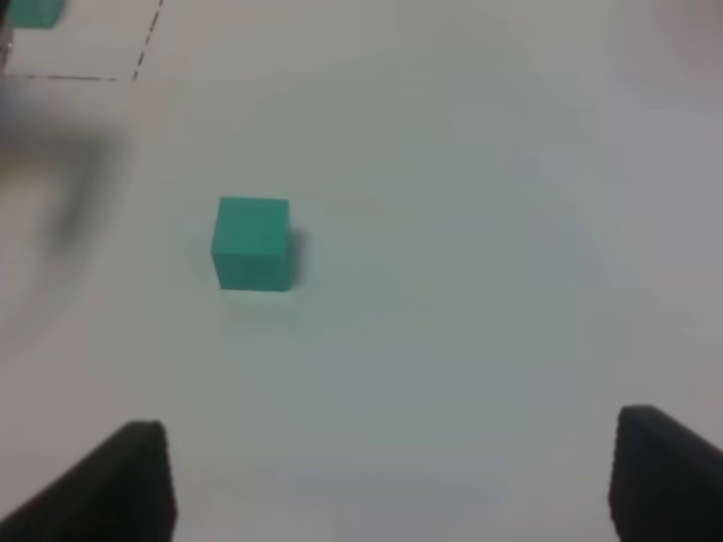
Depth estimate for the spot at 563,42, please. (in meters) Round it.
around 0.56 m
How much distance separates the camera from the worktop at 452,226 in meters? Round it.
around 0.44 m
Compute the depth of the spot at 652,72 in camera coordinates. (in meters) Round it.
around 0.54 m
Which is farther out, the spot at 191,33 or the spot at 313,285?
the spot at 191,33
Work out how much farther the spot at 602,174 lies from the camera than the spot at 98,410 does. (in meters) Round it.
around 0.12 m
